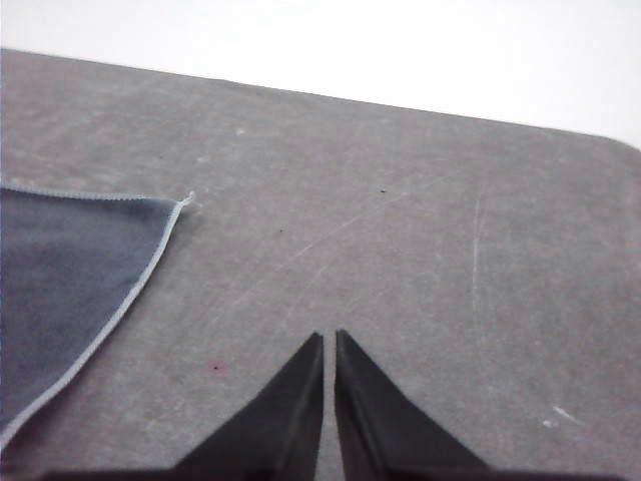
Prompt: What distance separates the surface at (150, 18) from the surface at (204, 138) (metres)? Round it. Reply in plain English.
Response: Just about 0.29 m.

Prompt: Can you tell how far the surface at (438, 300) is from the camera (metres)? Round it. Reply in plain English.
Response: Its depth is about 0.32 m.

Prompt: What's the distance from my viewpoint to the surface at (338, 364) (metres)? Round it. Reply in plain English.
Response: It's about 0.11 m away.

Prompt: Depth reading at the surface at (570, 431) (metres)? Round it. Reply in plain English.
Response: I'd estimate 0.24 m.

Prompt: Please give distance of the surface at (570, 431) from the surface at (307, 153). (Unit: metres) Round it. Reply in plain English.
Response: Looks like 0.37 m.

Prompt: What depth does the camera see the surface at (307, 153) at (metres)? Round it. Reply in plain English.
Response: About 0.51 m from the camera.

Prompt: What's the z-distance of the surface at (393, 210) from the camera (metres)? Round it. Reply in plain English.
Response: The depth is 0.42 m.

